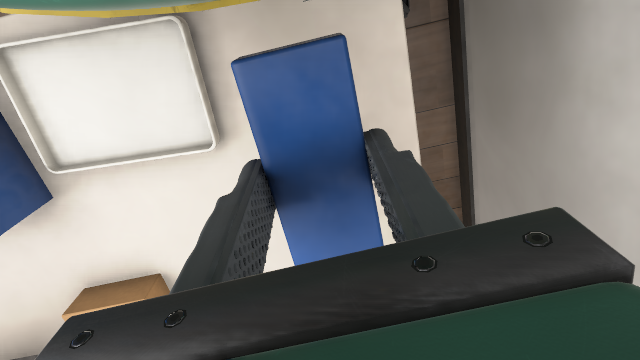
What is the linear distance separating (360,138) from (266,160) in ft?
0.15

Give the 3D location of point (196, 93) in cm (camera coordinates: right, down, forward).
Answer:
(-11.6, -8.1, 33.6)

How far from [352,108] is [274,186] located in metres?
0.05

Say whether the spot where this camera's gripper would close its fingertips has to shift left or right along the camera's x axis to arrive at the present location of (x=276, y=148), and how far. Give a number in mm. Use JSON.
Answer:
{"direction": "left", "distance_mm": 19}

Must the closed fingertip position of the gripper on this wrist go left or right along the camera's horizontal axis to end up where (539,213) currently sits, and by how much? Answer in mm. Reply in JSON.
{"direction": "right", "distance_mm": 45}

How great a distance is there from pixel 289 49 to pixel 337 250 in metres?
0.10

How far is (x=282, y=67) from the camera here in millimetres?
151

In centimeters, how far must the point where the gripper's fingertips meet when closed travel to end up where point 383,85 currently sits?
18.5

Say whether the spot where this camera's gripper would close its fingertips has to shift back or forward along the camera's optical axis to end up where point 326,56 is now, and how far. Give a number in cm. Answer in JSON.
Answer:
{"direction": "back", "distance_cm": 3.6}

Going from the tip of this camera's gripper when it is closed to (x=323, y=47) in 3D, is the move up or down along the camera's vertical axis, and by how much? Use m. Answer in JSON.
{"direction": "up", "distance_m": 0.047}

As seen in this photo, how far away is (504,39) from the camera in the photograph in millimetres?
784

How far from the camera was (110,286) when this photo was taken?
42.4 centimetres

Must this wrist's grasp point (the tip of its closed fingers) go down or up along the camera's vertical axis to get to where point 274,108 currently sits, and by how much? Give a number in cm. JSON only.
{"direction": "up", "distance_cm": 2.4}

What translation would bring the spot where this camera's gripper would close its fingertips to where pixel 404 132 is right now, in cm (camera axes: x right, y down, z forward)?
(8.6, -4.0, 17.4)

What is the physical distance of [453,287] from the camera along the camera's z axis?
2.38 inches

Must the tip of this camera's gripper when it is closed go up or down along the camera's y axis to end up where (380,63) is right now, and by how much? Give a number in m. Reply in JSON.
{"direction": "up", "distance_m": 0.100}

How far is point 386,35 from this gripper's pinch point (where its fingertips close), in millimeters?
192

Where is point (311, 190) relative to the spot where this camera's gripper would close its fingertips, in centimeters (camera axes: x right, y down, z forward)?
(-0.3, 1.3, -1.0)

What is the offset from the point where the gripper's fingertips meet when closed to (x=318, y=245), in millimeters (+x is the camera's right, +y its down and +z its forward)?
(0, 42, 3)

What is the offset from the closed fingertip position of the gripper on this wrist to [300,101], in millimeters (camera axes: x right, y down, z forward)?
(-8, -27, -29)
